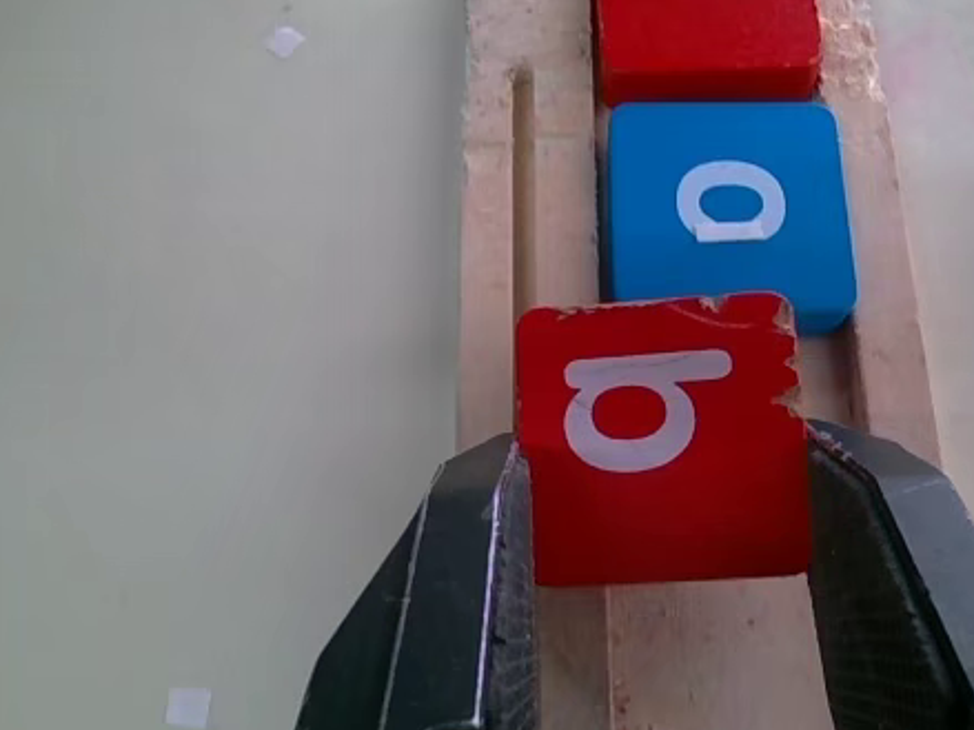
the spot where the red block seen at [662, 431] is: what camera-relative move (left/right, up/down, forward/back) gets the small blue block seen at [724, 191] there? Report lengths in cm. Count right and down and forward as positive. (-1.0, 3.1, -1.9)
Hey, can you tell me if the red block seen at [662, 431] is wider than 5 cm? Reply YES or NO. NO
